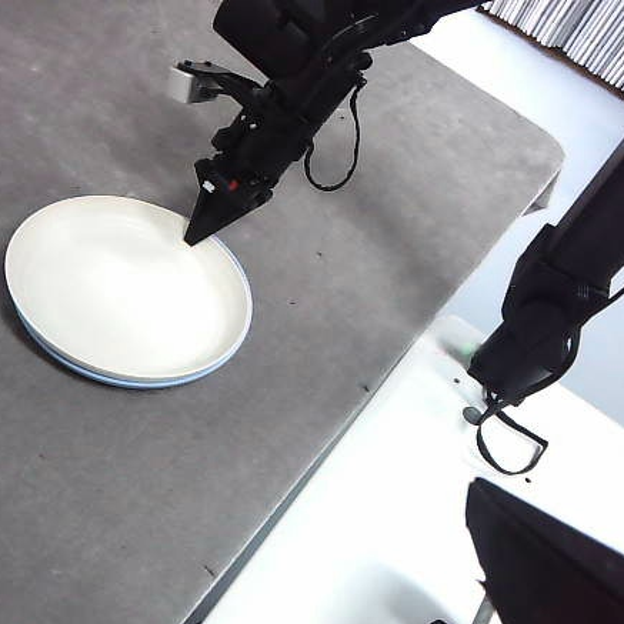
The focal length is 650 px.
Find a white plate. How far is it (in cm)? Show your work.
Pixel: (126, 286)
Opposite edges: (6, 253), (246, 333)
Span in the image = √((246 − 6)² + (333 − 253)²) = 253 px
Physical span ≈ 20.5 cm
Depth = focal length × physical span ÷ span in the image = 650 × 20.5 ÷ 253 = 52.7 cm
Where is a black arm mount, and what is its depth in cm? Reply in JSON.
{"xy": [547, 300], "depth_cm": 53.0}
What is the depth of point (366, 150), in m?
0.80
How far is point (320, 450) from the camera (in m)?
0.52
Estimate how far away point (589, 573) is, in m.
0.09
